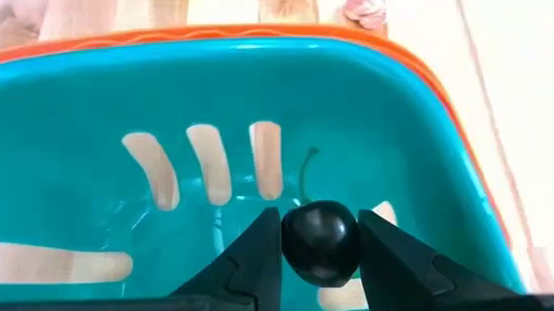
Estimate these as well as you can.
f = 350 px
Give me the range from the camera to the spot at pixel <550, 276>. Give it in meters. That's 0.17 m.
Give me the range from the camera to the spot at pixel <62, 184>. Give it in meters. That's 0.15 m.
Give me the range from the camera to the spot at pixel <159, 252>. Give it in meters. That's 0.17 m.
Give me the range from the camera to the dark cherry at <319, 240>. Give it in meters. That's 0.09 m.
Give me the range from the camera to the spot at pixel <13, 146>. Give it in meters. That's 0.12 m.
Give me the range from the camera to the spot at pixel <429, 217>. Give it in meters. That's 0.10 m.
